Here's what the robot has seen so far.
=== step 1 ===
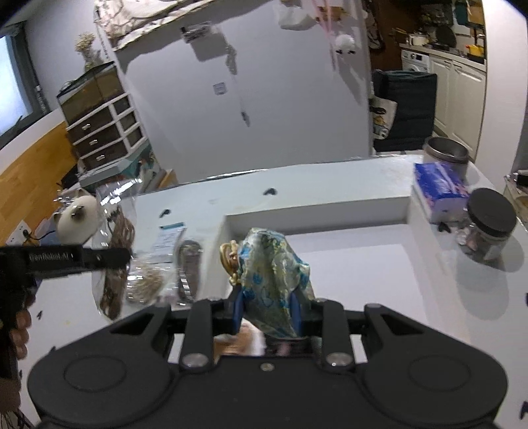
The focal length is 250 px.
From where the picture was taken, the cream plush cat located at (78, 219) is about 522 mm away.
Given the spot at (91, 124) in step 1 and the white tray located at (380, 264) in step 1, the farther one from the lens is the spot at (91, 124) in step 1.
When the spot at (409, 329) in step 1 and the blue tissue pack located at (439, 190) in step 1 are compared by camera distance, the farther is the blue tissue pack located at (439, 190) in step 1.
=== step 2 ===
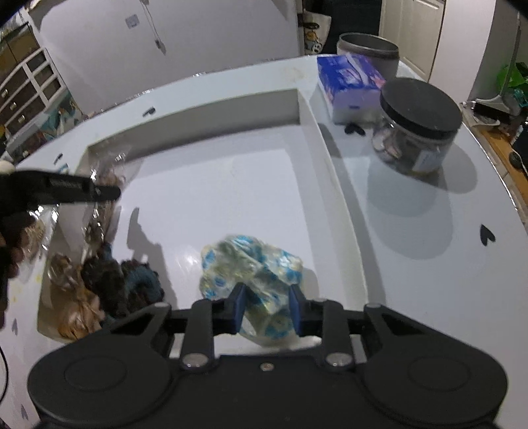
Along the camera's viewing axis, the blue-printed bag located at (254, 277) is 132 mm out.
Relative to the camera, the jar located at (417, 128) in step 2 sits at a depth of 186 mm.
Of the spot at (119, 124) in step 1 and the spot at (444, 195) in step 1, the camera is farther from the spot at (119, 124) in step 1.
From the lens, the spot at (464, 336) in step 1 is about 185 mm away.
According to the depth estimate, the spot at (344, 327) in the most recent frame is 72 mm from the camera.
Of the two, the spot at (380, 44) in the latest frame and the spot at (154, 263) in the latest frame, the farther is the spot at (380, 44) in the latest frame.
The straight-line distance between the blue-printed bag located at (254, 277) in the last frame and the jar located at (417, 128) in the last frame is 199 mm.
